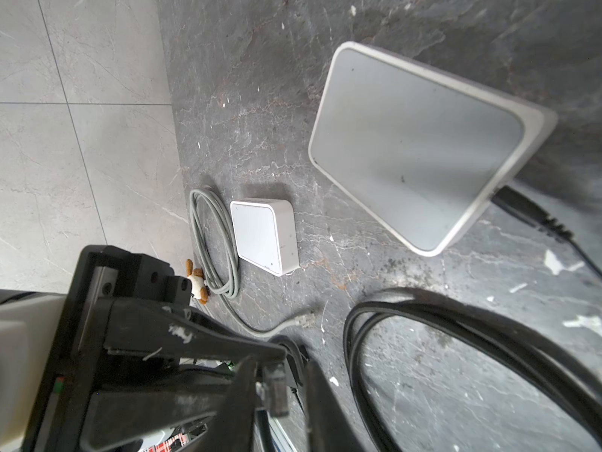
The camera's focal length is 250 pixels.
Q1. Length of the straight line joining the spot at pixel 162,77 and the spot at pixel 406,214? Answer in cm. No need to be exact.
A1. roughly 63 centimetres

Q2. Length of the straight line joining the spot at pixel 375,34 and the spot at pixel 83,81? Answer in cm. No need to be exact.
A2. roughly 59 centimetres

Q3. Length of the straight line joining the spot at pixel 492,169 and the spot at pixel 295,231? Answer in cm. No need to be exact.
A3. roughly 17 centimetres

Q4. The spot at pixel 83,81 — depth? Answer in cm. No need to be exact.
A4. Approximately 46 centimetres.

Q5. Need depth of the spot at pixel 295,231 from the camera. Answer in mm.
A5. It's roughly 252 millimetres from the lens.

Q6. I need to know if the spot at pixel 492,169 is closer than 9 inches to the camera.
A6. Yes

